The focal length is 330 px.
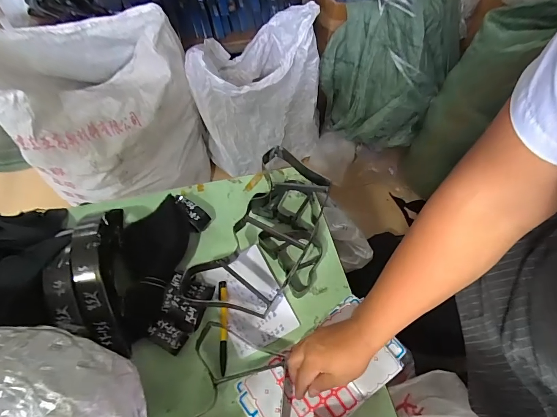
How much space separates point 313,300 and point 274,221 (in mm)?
160

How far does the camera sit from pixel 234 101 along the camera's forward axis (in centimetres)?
123.8

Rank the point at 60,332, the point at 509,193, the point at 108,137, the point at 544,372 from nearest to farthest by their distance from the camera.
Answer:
the point at 509,193 < the point at 60,332 < the point at 544,372 < the point at 108,137

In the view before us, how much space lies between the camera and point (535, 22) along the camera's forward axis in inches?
35.02

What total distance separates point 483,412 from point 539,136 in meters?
0.426

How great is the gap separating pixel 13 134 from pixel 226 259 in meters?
0.845

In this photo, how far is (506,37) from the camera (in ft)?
3.083

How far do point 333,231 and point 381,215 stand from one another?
1.500 feet

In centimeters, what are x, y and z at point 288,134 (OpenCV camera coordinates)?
(4.3, -31.9, 145.7)

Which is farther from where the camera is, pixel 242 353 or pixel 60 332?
pixel 242 353

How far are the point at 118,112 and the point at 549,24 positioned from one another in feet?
4.097

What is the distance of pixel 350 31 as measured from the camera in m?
1.286

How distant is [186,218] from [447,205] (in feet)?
1.341

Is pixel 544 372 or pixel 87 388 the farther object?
pixel 544 372

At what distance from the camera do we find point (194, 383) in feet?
1.556

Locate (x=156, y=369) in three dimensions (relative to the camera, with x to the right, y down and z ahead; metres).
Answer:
(-0.175, 0.233, 0.477)

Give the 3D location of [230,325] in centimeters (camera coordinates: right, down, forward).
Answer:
(-7.3, 18.2, 51.2)

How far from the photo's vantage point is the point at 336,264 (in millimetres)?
568

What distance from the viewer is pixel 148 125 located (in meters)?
1.128

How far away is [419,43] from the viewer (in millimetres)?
1255

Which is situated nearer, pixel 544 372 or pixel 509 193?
pixel 509 193

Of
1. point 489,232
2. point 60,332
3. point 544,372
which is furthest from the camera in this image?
point 544,372

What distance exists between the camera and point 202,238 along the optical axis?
585 millimetres
